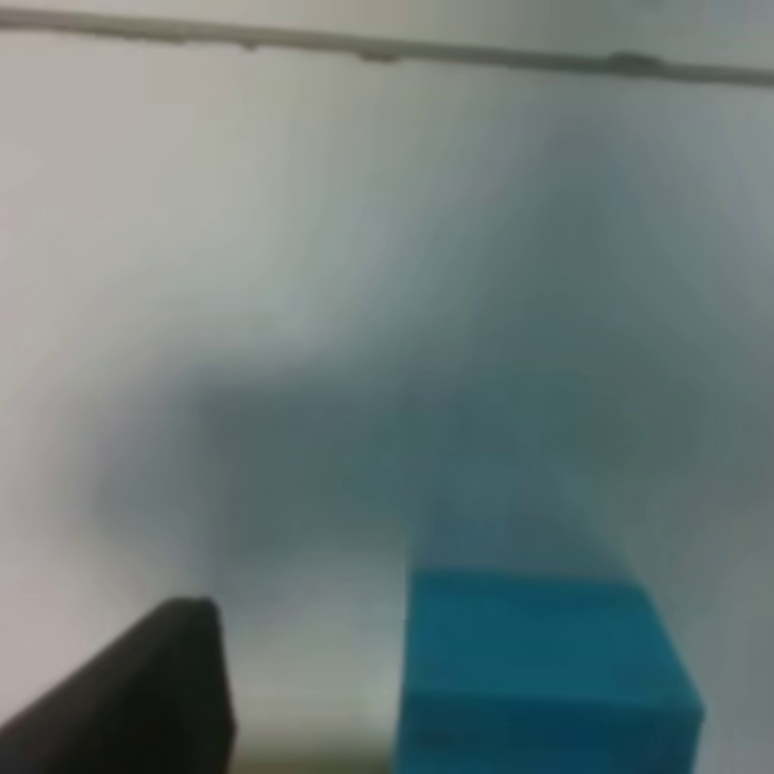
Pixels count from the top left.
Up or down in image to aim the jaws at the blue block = Down.
